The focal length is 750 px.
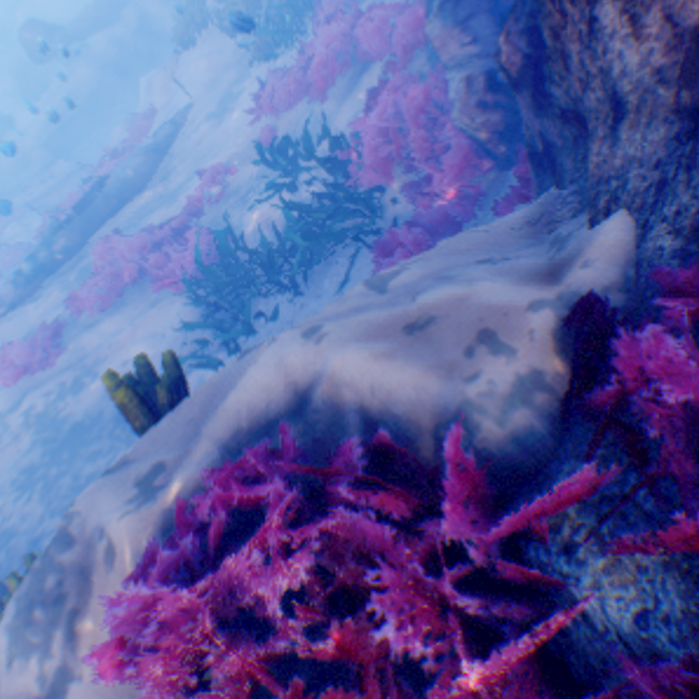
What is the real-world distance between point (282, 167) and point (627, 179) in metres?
9.14

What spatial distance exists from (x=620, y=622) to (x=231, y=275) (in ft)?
30.7

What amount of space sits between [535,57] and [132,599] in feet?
15.6

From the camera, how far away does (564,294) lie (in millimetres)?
3969

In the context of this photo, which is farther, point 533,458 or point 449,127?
point 449,127

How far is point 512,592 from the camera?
10.8ft

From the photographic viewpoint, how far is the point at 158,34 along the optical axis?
1077 inches

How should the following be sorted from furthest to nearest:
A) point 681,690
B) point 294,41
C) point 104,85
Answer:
point 104,85
point 294,41
point 681,690

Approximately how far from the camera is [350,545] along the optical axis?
3472mm

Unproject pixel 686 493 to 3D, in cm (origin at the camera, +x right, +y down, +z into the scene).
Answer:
(120, 48, 304)

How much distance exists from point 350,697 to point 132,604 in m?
0.96

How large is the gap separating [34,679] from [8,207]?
51.1 feet

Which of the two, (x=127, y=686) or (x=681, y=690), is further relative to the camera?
(x=127, y=686)

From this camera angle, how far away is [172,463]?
4322 mm

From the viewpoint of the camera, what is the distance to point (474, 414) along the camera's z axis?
3621mm

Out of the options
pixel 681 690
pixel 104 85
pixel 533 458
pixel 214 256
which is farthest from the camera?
pixel 104 85

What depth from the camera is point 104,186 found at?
17.1 meters

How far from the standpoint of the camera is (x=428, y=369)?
12.7 feet

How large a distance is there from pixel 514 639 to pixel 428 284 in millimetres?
1988

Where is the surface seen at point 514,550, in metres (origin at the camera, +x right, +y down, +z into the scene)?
(0.68, 0.82, 3.55)

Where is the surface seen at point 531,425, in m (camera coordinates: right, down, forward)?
(0.79, 0.30, 3.60)

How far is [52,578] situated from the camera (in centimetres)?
433

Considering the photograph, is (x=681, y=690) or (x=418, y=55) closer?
(x=681, y=690)
